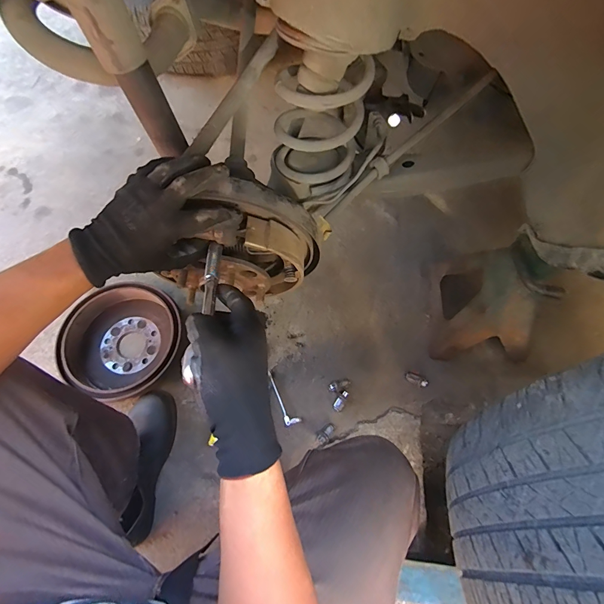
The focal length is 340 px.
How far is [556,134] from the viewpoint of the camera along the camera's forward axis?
445 mm

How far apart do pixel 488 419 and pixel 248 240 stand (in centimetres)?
32.3

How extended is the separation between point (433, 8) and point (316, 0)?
5.10 inches

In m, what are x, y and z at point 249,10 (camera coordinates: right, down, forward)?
(-0.093, -0.520, 0.615)

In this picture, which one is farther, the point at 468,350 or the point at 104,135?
the point at 104,135

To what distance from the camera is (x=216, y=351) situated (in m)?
0.286

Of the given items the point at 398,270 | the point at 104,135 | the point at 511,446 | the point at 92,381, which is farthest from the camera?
the point at 104,135

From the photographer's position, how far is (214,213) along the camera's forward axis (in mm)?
379

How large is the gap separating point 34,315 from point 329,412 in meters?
0.591

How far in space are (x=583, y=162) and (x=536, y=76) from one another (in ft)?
0.395

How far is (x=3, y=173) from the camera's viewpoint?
1.030 meters

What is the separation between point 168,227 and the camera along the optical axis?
363 millimetres

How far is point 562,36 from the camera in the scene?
38.5 centimetres

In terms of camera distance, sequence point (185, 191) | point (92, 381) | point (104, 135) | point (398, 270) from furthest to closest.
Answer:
1. point (104, 135)
2. point (398, 270)
3. point (92, 381)
4. point (185, 191)

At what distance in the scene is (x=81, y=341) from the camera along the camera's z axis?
2.658 feet

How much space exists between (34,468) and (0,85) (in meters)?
1.458

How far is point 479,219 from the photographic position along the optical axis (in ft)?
3.416

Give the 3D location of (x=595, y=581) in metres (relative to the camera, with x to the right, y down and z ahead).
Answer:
(0.188, 0.179, 0.221)

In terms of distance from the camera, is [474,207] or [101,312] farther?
[474,207]

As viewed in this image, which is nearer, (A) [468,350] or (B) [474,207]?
(A) [468,350]

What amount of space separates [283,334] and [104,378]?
0.424 meters

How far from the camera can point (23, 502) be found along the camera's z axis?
1.159 ft

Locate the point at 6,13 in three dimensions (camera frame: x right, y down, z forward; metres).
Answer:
(-0.407, -0.397, 0.475)
